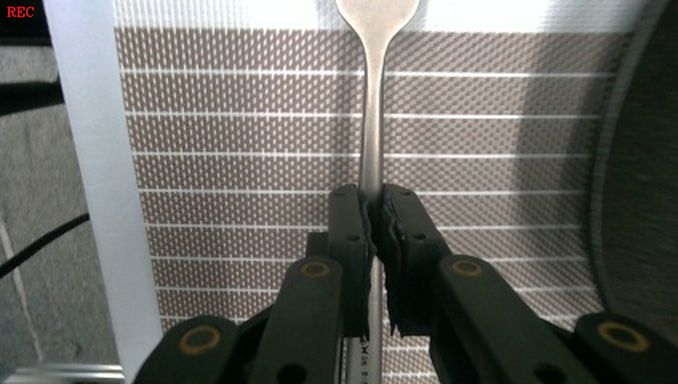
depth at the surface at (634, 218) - 0.109 m
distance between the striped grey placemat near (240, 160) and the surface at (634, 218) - 0.128 m
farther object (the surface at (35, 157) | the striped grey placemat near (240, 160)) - the surface at (35, 157)
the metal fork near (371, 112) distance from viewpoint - 0.108 m
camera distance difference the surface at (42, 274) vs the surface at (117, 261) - 0.667 m
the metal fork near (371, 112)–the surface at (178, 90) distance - 0.061 m
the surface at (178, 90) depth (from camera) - 0.108 m
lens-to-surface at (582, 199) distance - 0.122 m
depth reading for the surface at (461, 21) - 0.103 m
